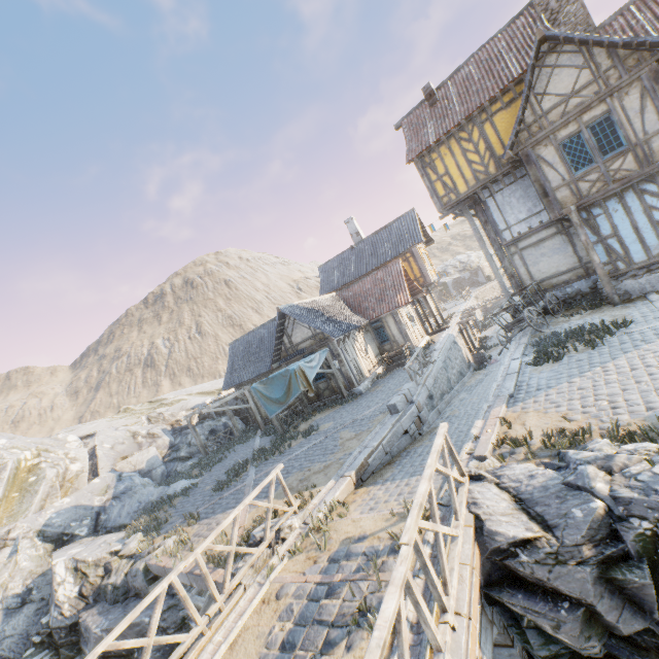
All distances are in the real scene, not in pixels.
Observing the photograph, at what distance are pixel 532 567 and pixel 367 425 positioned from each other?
26.8 ft

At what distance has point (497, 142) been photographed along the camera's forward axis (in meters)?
14.9

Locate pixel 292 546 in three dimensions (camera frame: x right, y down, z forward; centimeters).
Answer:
(-74, 437, 665)

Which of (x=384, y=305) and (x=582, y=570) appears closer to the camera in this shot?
(x=582, y=570)

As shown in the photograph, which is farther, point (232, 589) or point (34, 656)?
point (34, 656)

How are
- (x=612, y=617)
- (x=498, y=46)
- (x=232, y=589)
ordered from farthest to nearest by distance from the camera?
(x=498, y=46), (x=232, y=589), (x=612, y=617)

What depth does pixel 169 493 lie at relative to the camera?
51.9ft

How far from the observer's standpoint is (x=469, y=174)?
1587 cm

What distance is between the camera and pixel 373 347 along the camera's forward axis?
22359mm

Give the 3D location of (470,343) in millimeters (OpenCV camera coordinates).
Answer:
(12044, 1191, 28234)

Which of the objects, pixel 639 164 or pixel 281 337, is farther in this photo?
pixel 281 337

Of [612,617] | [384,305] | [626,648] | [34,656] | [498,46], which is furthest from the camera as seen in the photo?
[384,305]

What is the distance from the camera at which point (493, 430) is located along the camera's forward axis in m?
7.49

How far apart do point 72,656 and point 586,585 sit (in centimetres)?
1462

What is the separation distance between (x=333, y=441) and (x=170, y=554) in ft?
20.0

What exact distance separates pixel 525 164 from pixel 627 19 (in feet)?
19.4

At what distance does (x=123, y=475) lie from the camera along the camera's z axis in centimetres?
1778

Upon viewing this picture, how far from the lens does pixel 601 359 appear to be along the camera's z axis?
28.7 feet

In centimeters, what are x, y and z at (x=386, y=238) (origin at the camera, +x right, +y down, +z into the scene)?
(479, -764, 2762)

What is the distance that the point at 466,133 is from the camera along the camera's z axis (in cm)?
1547

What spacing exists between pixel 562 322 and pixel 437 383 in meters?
5.76

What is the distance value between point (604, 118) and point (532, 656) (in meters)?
15.3

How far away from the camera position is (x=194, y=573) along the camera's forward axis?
7.86 meters
